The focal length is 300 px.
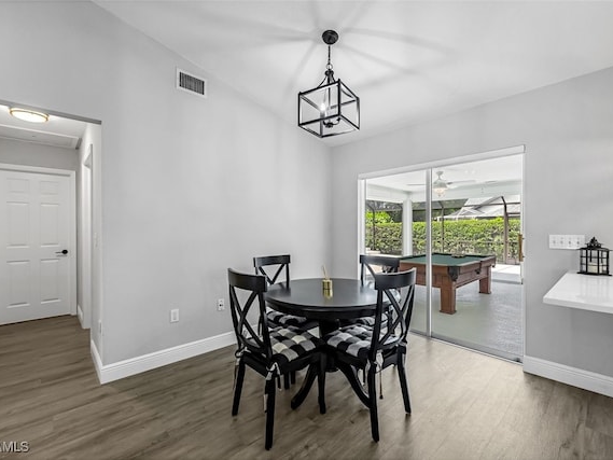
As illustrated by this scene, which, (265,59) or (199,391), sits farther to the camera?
(265,59)

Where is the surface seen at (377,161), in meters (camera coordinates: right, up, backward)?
(0.95, 0.93, -4.06)

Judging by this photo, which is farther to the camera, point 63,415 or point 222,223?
point 222,223

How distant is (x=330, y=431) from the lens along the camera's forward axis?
1.92 metres

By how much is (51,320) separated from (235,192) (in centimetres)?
336

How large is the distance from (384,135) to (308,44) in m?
1.72

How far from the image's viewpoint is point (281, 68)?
9.86 feet

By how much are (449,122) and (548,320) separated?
7.10 feet

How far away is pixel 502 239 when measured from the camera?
3.17 m

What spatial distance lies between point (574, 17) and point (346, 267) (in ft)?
11.0

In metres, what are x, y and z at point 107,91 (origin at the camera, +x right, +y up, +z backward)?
(-1.70, 1.19, -2.53)

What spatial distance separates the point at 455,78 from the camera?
2.78 metres

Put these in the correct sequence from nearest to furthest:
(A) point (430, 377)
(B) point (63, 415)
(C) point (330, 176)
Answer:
(B) point (63, 415) < (A) point (430, 377) < (C) point (330, 176)

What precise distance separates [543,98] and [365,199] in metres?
2.21

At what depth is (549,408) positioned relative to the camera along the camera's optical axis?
2199mm

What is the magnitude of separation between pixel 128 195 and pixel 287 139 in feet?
6.83

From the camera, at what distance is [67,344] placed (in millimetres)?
3312

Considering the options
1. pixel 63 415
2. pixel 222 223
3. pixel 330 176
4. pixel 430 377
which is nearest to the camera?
pixel 63 415

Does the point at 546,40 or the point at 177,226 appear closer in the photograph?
the point at 546,40

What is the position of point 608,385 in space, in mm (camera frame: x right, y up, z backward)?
(2318, -1193, -2377)

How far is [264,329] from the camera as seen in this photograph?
1.83m

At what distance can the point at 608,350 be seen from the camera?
2.40m

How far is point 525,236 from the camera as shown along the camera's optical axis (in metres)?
2.84
